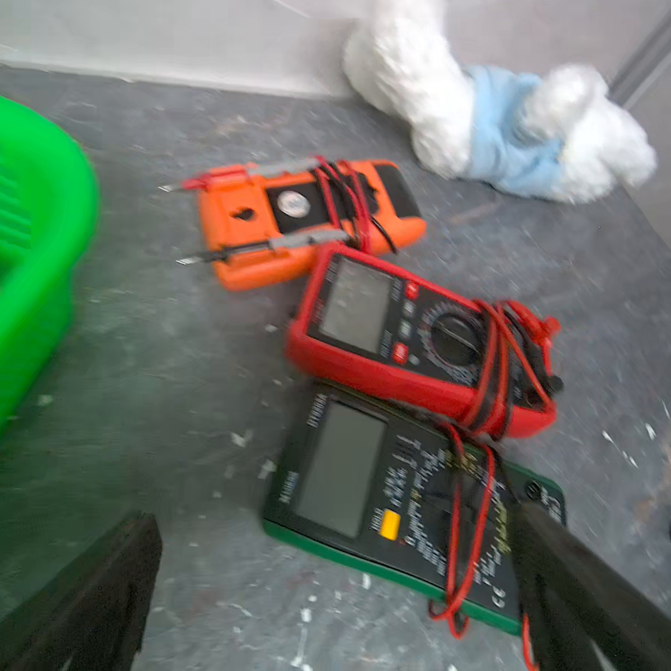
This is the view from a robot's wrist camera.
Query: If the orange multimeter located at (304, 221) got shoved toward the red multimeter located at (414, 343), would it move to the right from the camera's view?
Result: yes
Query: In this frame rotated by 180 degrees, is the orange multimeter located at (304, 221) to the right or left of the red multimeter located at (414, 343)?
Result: right
